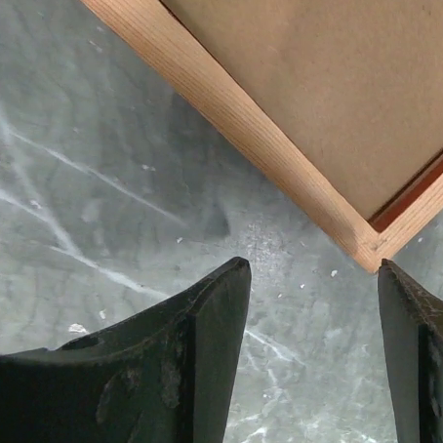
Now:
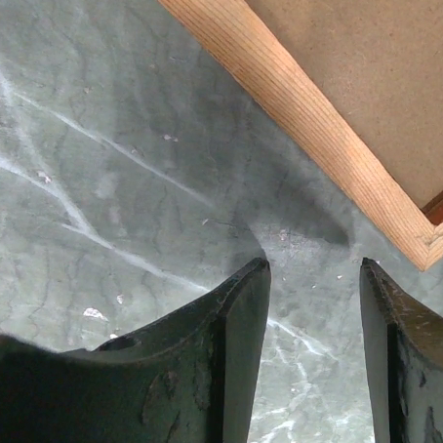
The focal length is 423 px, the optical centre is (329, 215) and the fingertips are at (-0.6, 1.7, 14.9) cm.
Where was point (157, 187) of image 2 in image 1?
[137, 211]
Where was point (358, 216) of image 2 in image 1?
[315, 230]
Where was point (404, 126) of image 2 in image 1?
[343, 146]
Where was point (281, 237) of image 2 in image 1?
[248, 252]
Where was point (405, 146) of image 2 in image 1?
[345, 163]
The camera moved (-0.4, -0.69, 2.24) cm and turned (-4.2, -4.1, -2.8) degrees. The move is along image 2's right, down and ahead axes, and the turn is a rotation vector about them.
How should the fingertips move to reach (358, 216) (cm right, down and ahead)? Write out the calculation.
In image 1: (315, 230)
Lens distortion: small
With the camera's turn undone = (315, 230) rotated by (4.2, 4.1, 2.8) degrees = (345, 199)
Shift in y = 199 - 216 = -17 px
Pixels from centre = 199 - 215 = -16 px
Depth = (focal length * move down - pixels from centre * move ahead) / shift = (423 * (-0.69) - (-16) * 2.24) / (-17) = (-291.87 - (-35.84)) / (-17) = -256.03 / (-17) = 15.1 cm
Right of the camera = (x - centre x) * depth / focal length = (358 - 329) * 15.1 / 423 = 1.0 cm
Down from the camera = (y - centre y) * depth / focal length = (216 - 215) * 15.1 / 423 = 0.0 cm
From the fingertips = (right, down, depth) - fingertips = (1.0, 0.0, 15.1) - (-0.6, 1.7, 14.9) = (1.6, -1.7, 0.2) cm
Between the fingers? maybe
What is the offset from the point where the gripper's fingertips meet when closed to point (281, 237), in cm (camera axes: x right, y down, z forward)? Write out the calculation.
In image 1: (248, 252)
Lens distortion: small
With the camera's turn undone = (248, 252) rotated by (4.2, 4.1, 2.8) degrees = (278, 217)
Shift in y = 217 - 237 = -20 px
Pixels from centre = 217 - 215 = 2 px
Depth = (focal length * move down - pixels from centre * move ahead) / shift = (423 * (-0.69) - 2 * 2.24) / (-20) = (-291.87 - 4.48) / (-20) = -296.35 / (-20) = 14.8 cm
Right of the camera = (x - centre x) * depth / focal length = (281 - 329) * 14.8 / 423 = -1.7 cm
Down from the camera = (y - centre y) * depth / focal length = (237 - 215) * 14.8 / 423 = 0.8 cm
From the fingertips = (right, down, depth) - fingertips = (-1.7, 0.8, 14.8) - (-0.6, 1.7, 14.9) = (-1.1, -0.9, -0.1) cm
Between the fingers? maybe
